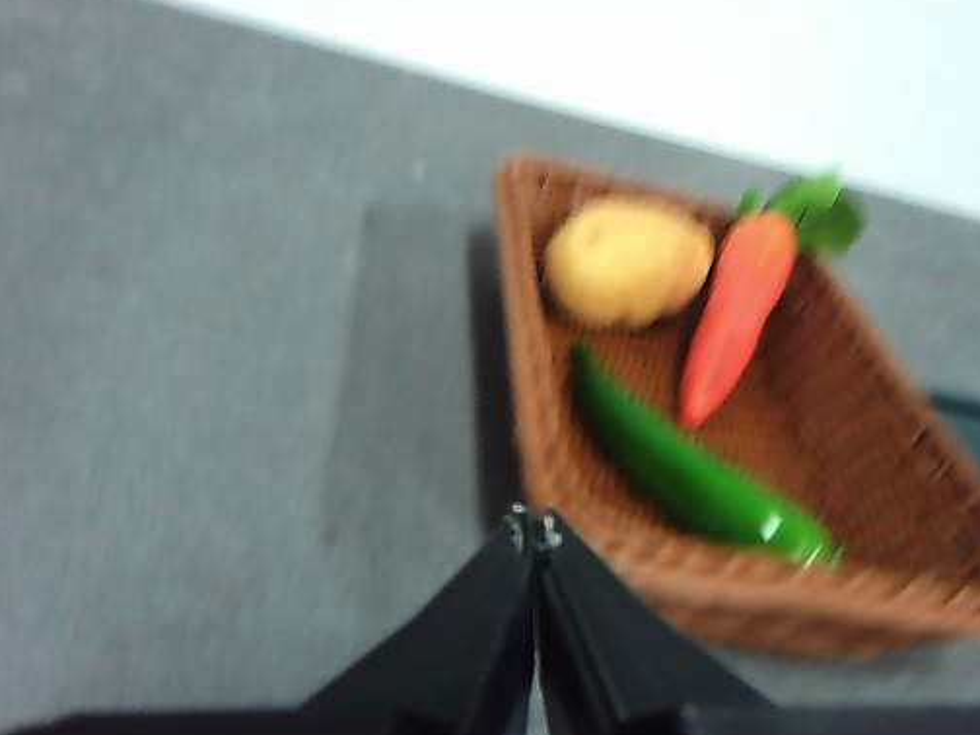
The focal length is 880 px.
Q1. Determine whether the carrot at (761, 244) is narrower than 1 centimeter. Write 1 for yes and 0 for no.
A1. 0

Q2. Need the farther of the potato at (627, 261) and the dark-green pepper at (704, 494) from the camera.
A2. The potato.

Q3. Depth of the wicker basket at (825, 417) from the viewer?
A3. 43.2 centimeters.

